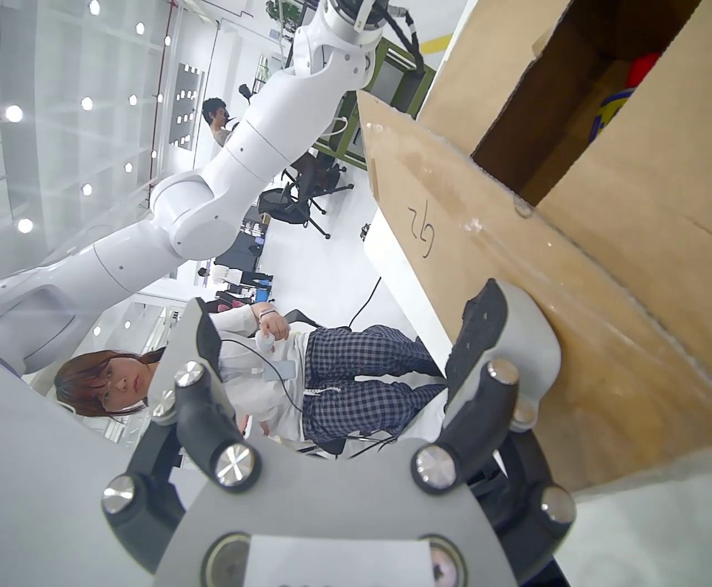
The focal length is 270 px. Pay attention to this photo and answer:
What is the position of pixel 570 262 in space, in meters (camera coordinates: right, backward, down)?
(0.064, -0.073, -0.006)

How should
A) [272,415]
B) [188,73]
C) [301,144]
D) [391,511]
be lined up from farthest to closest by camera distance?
[188,73] > [272,415] > [301,144] > [391,511]

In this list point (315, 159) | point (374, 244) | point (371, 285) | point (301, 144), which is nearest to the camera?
point (301, 144)

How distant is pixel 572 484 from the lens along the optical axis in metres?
0.082

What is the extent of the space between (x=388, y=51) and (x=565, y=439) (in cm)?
165.1

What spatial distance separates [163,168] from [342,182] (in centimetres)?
536.5

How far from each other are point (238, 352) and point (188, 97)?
652.5 cm

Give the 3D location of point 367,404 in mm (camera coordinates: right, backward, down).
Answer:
(55, -788, 363)

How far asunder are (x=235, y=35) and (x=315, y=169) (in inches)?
184.21

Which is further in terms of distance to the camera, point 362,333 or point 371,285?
point 371,285

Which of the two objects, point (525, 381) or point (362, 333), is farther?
point (362, 333)

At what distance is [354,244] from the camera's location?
211.8cm

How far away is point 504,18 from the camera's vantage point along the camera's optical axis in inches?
6.70

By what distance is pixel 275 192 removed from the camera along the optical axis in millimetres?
2493

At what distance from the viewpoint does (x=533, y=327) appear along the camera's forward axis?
0.076 meters

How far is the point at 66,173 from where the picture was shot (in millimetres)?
3823

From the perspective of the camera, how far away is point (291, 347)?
3.153ft

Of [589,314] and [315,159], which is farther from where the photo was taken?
[315,159]

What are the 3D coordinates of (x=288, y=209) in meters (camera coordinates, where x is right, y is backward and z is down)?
(-0.551, -2.378, -0.670)

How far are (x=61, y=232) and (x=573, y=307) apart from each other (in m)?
6.219

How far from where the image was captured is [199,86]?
5057 millimetres

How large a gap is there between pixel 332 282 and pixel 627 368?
90.58 inches

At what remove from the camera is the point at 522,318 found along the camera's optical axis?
7.7cm
